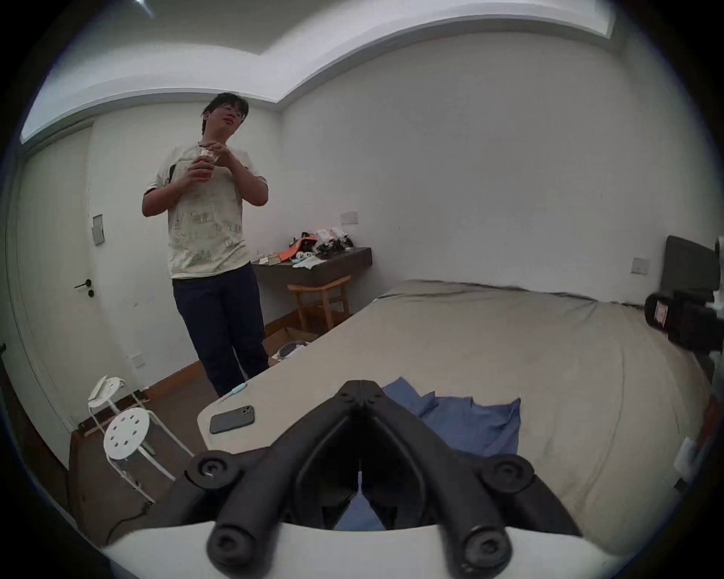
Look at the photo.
<question>Can you tell me which is farther away, the spot at (380, 217) or the spot at (315, 418)?</question>
<answer>the spot at (380, 217)</answer>
<question>distance from camera to the spot at (505, 265) in mm? A rough figure will do.</question>
<answer>1132 millimeters</answer>
<question>From where this photo was taken, how far away is the spot at (191, 389) in mm? A rough figure will do.</question>
<answer>1263 millimeters</answer>
